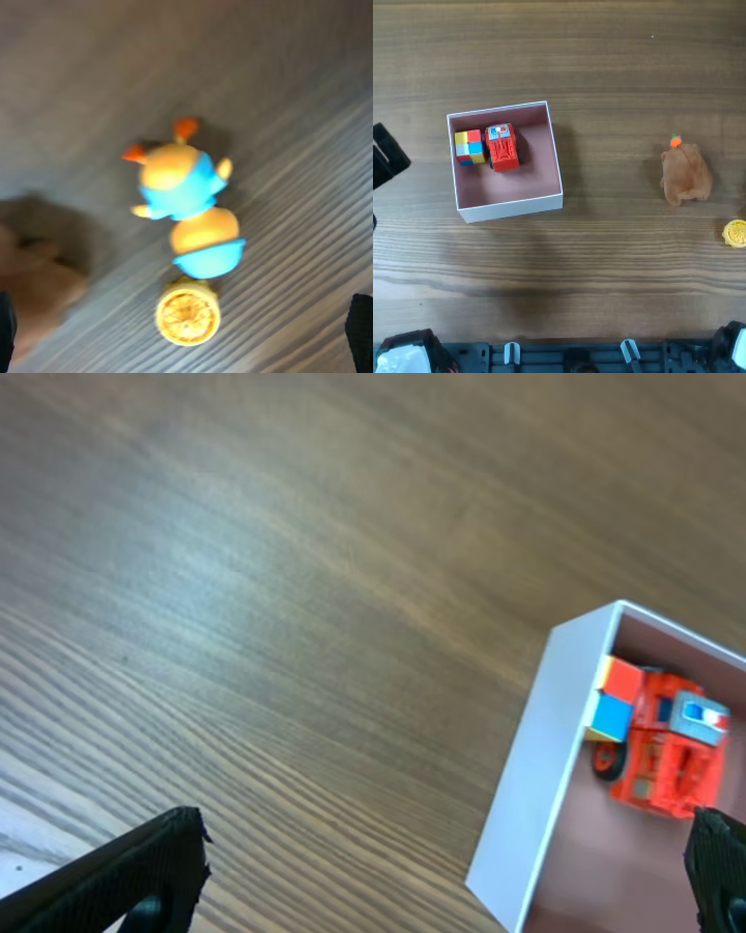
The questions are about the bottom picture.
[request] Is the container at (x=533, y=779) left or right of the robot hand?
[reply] Hmm, right.
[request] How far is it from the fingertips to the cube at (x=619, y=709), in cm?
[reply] 25.8 cm away.
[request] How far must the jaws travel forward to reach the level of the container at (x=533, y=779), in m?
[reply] The container at (x=533, y=779): 0.167 m.
